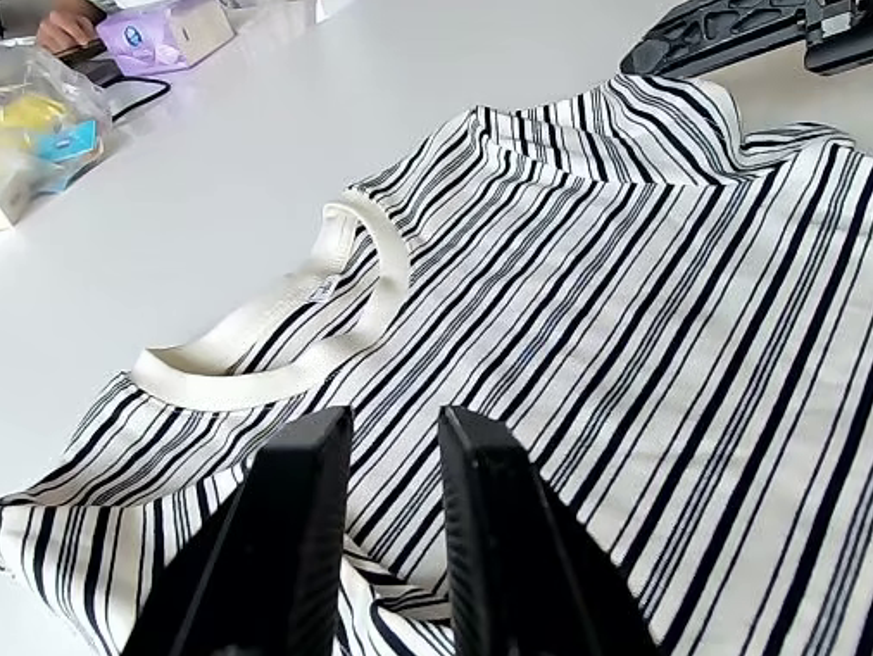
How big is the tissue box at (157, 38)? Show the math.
True size ≈ 15.5 cm
Opposite edges: (111, 54), (225, 15)
Apparent size = √((225 - 111)² + (54 - 15)²) = 120 px
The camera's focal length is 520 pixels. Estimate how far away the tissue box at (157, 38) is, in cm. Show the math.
Depth = focal length × true size / apparent size = 520 × 15.5 / 120 = 67.2 cm
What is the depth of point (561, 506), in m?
0.069
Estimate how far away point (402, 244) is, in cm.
27.1
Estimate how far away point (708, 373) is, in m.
0.178
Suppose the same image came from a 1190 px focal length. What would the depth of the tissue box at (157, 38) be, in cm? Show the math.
Depth = focal length × true size / apparent size = 1190 × 15.5 / 120 = 153.7 cm
